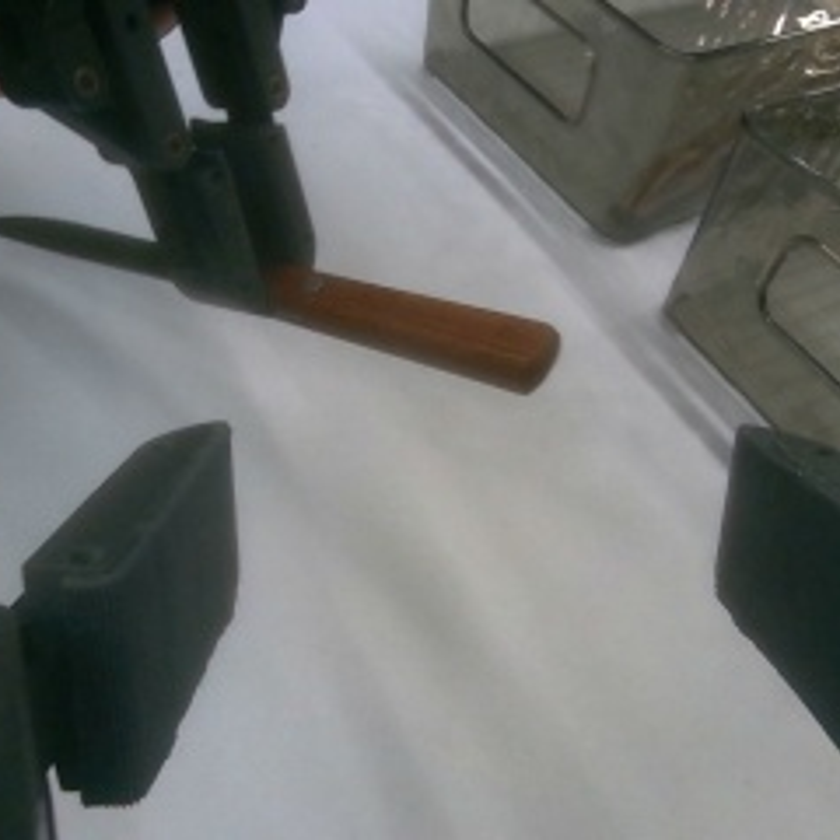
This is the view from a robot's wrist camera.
the handle at column 484, row 344 observed depth - 16.4 cm
width of the handle at column 484, row 344 - 1.5 cm
